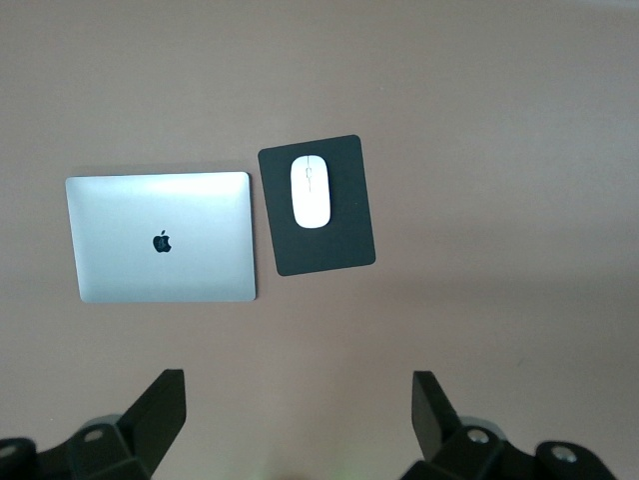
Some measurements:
(1) From where this photo was taken, how far away is the white mouse, in centimeters?
Solution: 59.7 cm
(2) Let me know whether the white mouse exceeds 2 cm in width. Yes or no?
Solution: yes
(3) What's the overall length of the white mouse, in centimeters?
Solution: 11.0 cm
